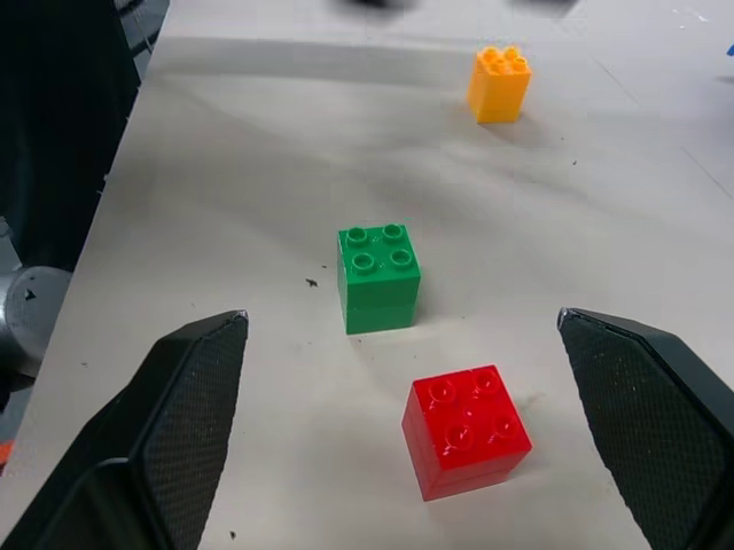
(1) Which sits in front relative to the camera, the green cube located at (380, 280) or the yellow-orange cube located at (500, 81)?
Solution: the green cube
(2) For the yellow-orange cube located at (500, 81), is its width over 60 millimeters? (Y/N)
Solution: N
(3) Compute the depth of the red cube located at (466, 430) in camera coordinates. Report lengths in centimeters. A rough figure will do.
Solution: roughly 14 centimeters
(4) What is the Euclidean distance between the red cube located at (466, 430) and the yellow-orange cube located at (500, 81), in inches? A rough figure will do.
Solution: roughly 9 inches
